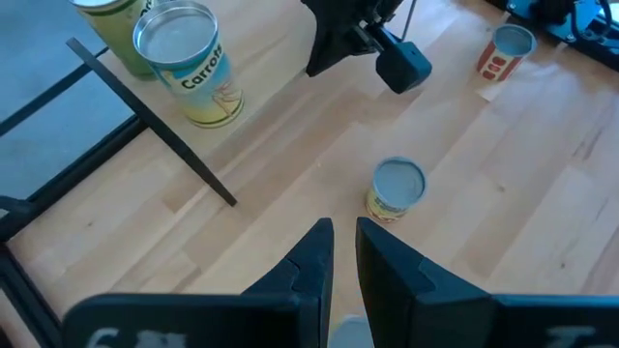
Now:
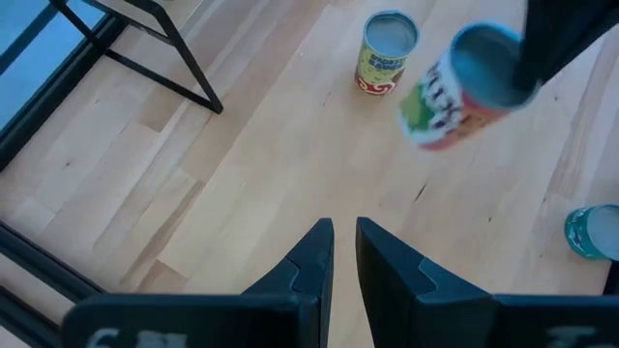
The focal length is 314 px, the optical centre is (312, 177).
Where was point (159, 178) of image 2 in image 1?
[162, 257]
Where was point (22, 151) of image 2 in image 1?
[57, 203]
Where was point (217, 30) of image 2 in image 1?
[249, 125]
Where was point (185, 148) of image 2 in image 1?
[192, 233]
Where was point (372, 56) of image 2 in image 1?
[377, 198]
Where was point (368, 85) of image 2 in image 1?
[374, 214]
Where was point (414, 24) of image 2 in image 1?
[422, 173]
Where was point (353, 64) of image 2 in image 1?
[366, 185]
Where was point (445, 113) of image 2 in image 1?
hidden
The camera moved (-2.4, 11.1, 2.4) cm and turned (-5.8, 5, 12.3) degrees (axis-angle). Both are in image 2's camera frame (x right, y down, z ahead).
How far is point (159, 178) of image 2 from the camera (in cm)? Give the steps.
Same point in image 1: (162, 257)
Lens distortion: small
Corrected for the turn = (162, 257) rotated by (5.8, -5, -12.3) degrees = (149, 260)
Shift in y = 260 - 178 = 82 px
Pixels from centre = 260 - 177 = 83 px
Depth = (focal length * move down - pixels from centre * move ahead) / shift = (314 * 11.1 - 83 * 2.4) / 82 = (3485.4 - 199.2) / 82 = 3286.2 / 82 = 40.1 cm
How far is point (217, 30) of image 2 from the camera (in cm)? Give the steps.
Same point in image 1: (249, 125)
Lens distortion: small
Corrected for the turn = (249, 125) rotated by (5.8, -5, -12.3) degrees = (205, 109)
Shift in y = 109 - 30 = 79 px
Pixels from centre = 109 - 177 = -68 px
Depth = (focal length * move down - pixels from centre * move ahead) / shift = (314 * 11.1 - (-68) * 2.4) / 79 = (3485.4 - (-163.2)) / 79 = 3648.6 / 79 = 46.2 cm
